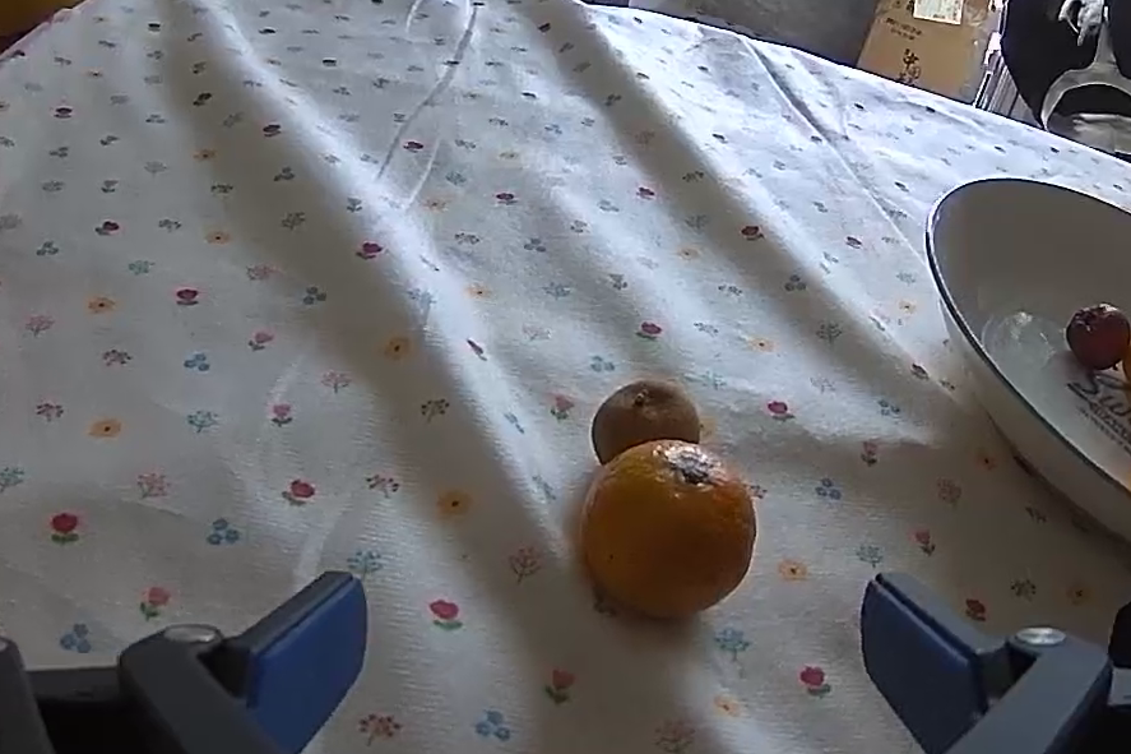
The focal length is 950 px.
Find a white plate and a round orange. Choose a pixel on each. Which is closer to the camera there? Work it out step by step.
White plate: pixel (1014, 250), depth ≈ 34.8 cm
Round orange: pixel (667, 526), depth ≈ 19.7 cm
Compare the depths: 19.7 < 34.8
Closer to the camera: round orange
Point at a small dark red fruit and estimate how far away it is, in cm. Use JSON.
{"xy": [1099, 331], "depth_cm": 31.9}
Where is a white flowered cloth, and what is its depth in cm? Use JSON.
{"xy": [263, 278], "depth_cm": 26.6}
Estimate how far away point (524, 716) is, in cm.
18.4
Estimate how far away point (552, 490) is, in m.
0.229
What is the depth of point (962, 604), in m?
0.237
